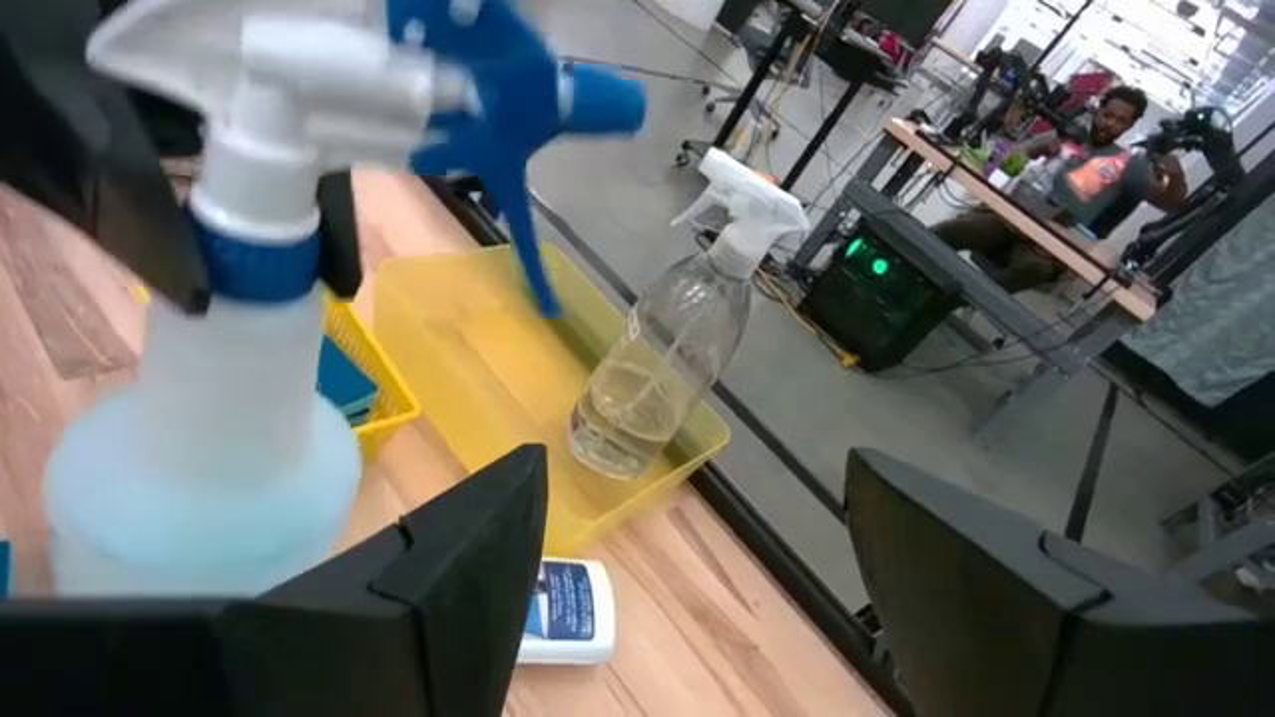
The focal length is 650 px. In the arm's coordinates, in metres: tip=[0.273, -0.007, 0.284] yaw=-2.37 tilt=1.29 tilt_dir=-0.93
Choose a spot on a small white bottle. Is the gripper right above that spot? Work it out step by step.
Small white bottle: at (568, 606)
Spot straight below the gripper: below the image
Gap right in the image ≈ 0.068 m
Gap up in the image ≈ 0.139 m
Image right, in the arm's axes = (cos(yaw), sin(yaw)) = (cos(-2.37), sin(-2.37)) = (-0.717, -0.697)
Image up, in the arm's axes = (-sin(yaw), cos(yaw)) = (0.697, -0.717)
Move = gap right × image right + gap up × image up = 0.068 × (-0.717, -0.697) + 0.139 × (0.697, -0.717) = (0.048, -0.147) m
Target = tip + move = (0.273, -0.007) + (0.048, -0.147) = (0.321, -0.154) m
Distance to move = √(0.048² + (-0.147)²) = 0.155 m
Lined up (within 0.02 m)? 0.155 ≥ 0.02, so no
